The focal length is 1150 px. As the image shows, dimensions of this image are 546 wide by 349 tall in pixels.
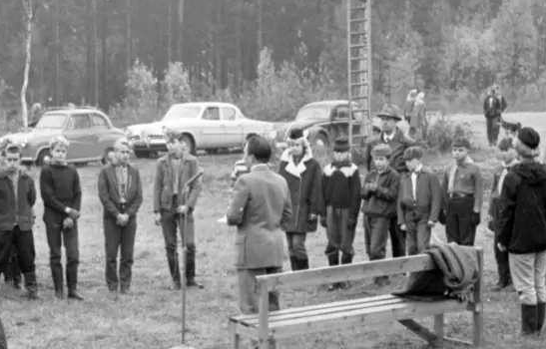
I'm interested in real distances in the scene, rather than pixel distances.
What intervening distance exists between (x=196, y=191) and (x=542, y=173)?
470 centimetres

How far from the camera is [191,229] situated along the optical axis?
1370 cm

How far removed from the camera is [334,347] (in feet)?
33.6

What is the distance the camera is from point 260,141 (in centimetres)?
961

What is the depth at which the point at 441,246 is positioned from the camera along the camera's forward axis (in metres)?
9.69

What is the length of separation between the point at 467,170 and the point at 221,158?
18.0 meters

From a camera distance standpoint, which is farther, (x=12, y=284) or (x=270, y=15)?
(x=270, y=15)

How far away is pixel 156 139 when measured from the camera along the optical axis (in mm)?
30378

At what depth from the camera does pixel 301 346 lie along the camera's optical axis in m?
10.3

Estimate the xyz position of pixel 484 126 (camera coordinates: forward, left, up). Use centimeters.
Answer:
(3443, -610, 139)

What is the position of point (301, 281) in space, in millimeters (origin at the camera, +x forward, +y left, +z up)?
(9133, -226, -846)

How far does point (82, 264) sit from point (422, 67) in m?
44.8

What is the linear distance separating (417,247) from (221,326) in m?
2.51

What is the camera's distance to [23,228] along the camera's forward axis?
13.0 m

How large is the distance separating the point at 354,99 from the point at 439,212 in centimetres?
1414

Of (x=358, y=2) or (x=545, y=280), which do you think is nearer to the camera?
(x=545, y=280)

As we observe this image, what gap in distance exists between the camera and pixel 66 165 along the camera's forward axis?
13.1 m

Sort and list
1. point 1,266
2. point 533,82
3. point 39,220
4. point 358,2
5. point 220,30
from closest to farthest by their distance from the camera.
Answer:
point 1,266 → point 39,220 → point 358,2 → point 533,82 → point 220,30

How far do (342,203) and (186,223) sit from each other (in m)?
1.83

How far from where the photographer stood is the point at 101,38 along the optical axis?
6177 centimetres

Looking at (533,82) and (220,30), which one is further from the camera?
(220,30)

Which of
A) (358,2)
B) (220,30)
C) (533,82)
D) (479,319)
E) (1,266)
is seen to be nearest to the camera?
(479,319)

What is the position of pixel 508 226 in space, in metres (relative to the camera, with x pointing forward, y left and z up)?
(10.18, -2.01, -0.46)
